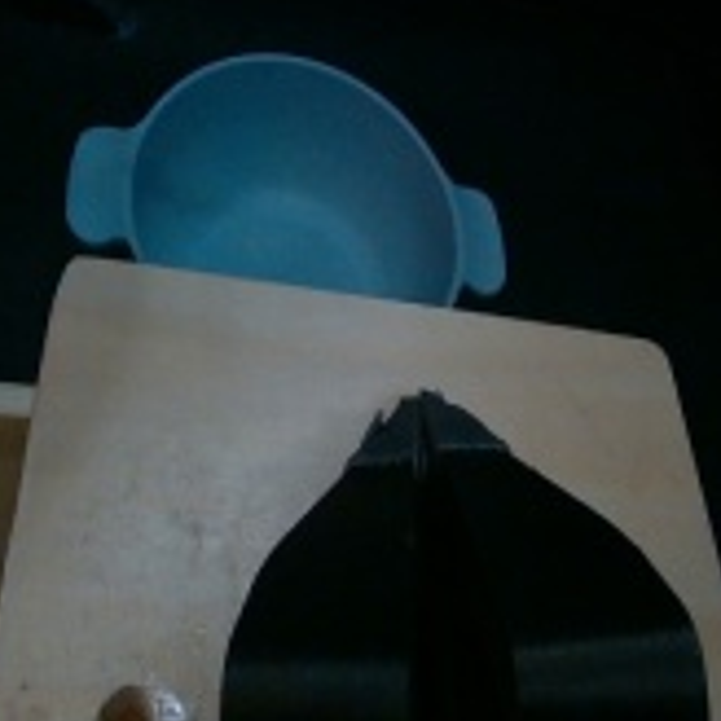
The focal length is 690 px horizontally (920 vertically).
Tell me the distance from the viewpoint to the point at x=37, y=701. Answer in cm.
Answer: I'd estimate 11.0 centimeters.
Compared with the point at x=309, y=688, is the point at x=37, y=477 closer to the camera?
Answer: No.
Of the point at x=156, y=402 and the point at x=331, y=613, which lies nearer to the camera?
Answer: The point at x=331, y=613 is nearer.
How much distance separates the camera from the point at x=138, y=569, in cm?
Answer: About 12.2 centimeters.
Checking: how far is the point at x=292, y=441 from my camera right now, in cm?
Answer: Its depth is about 13.8 centimeters.
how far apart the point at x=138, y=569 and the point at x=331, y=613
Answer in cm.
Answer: That's roughly 5.7 centimeters.
